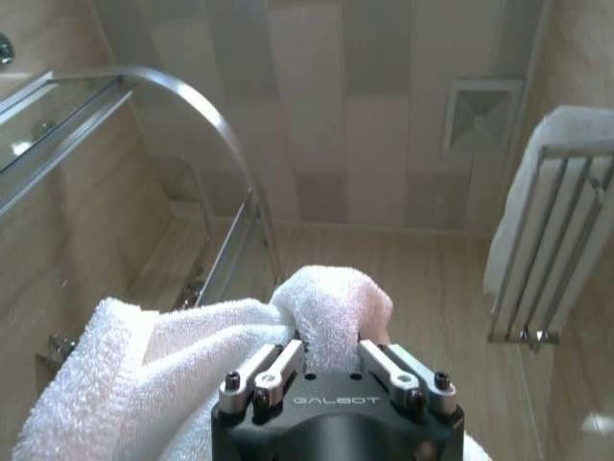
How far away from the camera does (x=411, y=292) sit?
1537 millimetres

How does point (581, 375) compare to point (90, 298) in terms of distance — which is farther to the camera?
point (90, 298)

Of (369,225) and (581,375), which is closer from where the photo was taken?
(581,375)

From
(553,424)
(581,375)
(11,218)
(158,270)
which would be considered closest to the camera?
(581,375)

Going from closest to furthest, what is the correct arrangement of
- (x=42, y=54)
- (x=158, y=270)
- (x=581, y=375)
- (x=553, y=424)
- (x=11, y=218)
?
(x=581, y=375)
(x=553, y=424)
(x=11, y=218)
(x=42, y=54)
(x=158, y=270)

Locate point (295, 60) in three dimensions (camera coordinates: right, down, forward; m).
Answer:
(-0.078, -0.592, 1.435)

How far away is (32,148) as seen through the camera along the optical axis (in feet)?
3.187

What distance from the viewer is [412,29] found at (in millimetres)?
1271

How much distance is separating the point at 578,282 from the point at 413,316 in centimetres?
68.1

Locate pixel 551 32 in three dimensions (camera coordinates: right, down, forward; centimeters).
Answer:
(87.2, -54.7, 113.6)

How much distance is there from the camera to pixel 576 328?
0.915 m

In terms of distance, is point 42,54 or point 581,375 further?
point 42,54

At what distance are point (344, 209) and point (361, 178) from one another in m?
0.186

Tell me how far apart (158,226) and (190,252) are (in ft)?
0.916

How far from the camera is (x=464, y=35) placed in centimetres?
124.2

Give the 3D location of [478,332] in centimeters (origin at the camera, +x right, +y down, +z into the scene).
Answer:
(73.0, 33.0, 136.2)

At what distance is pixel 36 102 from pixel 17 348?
0.767 metres

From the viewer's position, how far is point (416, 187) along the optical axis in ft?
5.324

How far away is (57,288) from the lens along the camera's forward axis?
1373mm

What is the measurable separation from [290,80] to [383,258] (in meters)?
0.839

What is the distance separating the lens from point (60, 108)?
1.362 m

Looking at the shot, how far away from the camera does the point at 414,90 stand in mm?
1388

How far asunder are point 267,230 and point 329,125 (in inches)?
19.61
